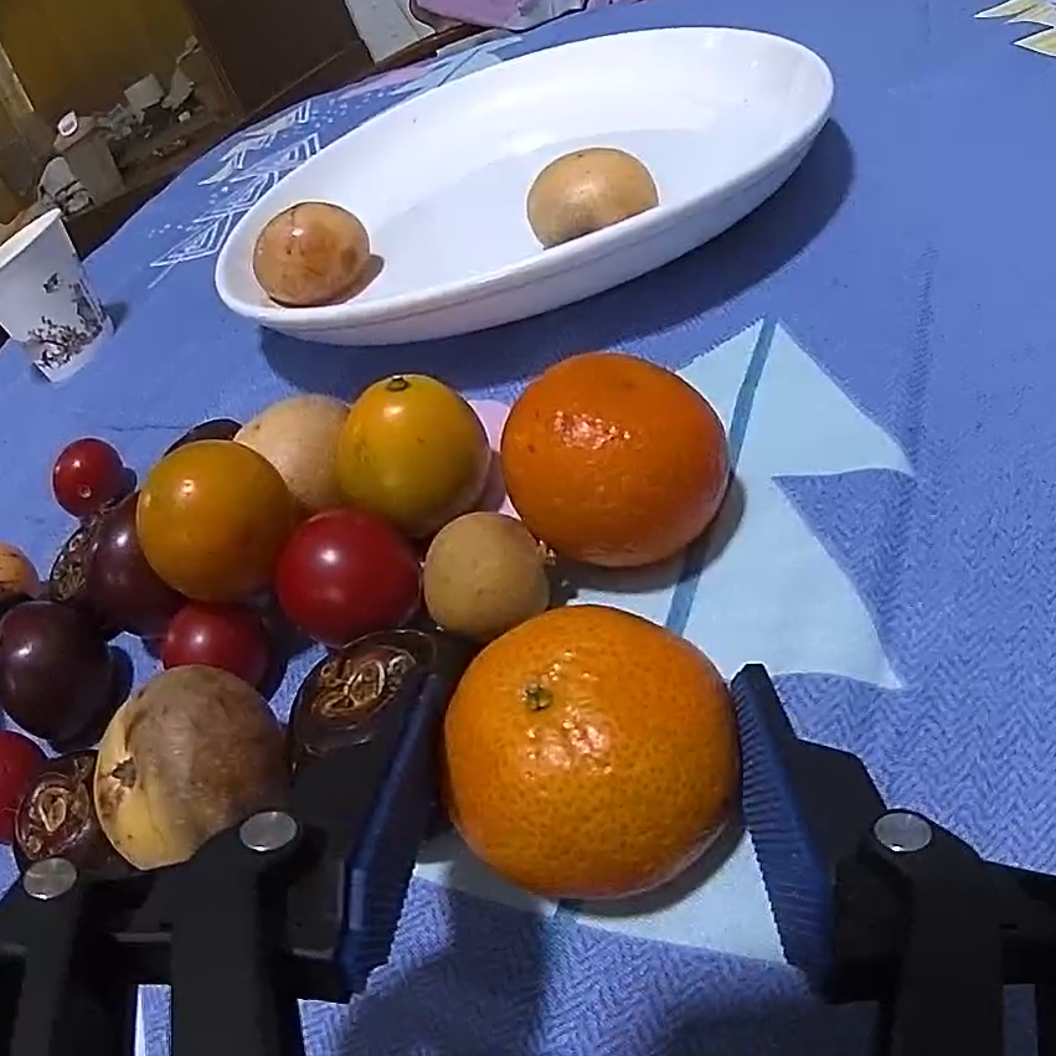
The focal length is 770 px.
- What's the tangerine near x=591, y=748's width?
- 0.043 m
